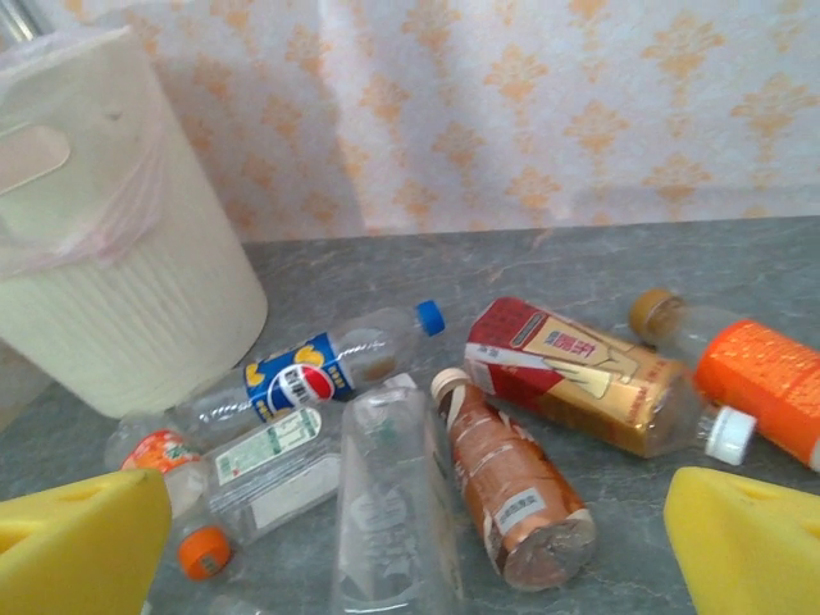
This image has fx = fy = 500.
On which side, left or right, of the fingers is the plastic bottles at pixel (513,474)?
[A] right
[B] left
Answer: A
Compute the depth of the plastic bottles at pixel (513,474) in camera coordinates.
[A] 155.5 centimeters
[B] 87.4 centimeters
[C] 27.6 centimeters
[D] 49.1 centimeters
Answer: C
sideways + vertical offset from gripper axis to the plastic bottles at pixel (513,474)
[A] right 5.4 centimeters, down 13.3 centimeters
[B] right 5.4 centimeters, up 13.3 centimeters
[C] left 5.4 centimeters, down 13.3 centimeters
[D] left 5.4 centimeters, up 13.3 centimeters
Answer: A
